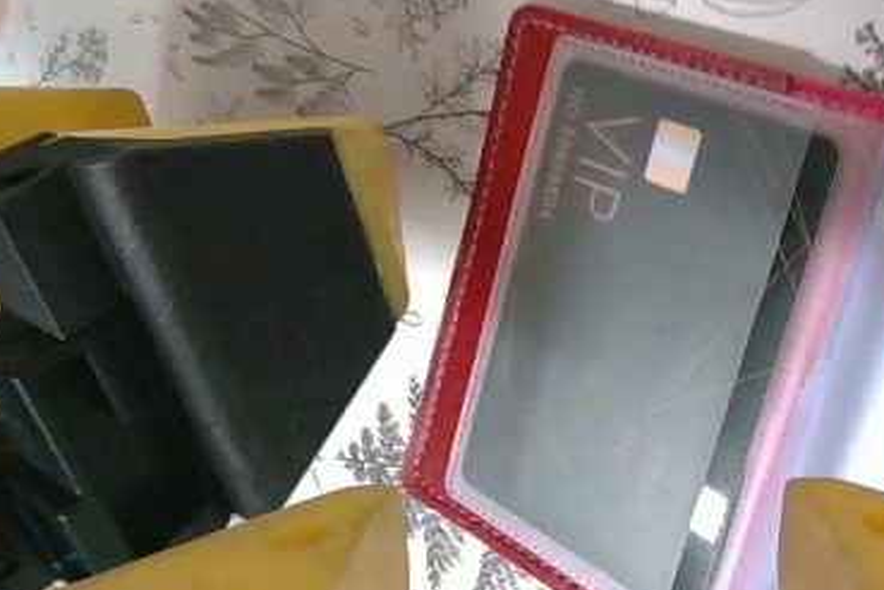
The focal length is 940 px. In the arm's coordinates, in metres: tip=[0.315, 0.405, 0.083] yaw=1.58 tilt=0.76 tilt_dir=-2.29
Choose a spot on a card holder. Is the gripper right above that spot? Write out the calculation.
Card holder: at (863, 315)
Spot straight below the gripper: (843, 397)
Offset right in the image ≈ 0.003 m
Offset up in the image ≈ 0.013 m
Image right, in the arm's axes = (cos(yaw), sin(yaw)) = (cos(1.58), sin(1.58)) = (-0.009, 1.000)
Image up, in the arm's axes = (-sin(yaw), cos(yaw)) = (-1.000, -0.009)
Move = offset right × image right + offset up × image up = 0.003 × (-0.009, 1.000) + 0.013 × (-1.000, -0.009) = (-0.013, 0.003) m
Goal = tip + move = (0.315, 0.405) + (-0.013, 0.003) = (0.302, 0.408) m
Distance to move = √((-0.013)² + 0.003²) = 0.013 m
Lined up (within 0.02 m)? 0.013 < 0.02, so yes
